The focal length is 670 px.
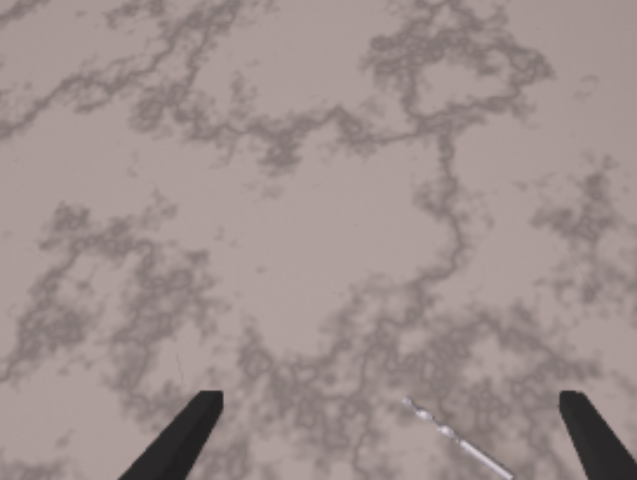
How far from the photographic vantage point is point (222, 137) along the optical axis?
396 mm

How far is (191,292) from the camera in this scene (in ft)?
1.173

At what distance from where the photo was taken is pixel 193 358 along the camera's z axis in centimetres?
34.1

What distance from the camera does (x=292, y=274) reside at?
34.7 cm

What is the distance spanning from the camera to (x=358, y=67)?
0.394 metres

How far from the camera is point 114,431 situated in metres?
0.336

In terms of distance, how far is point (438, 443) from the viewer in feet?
0.961

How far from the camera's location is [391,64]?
0.389 metres
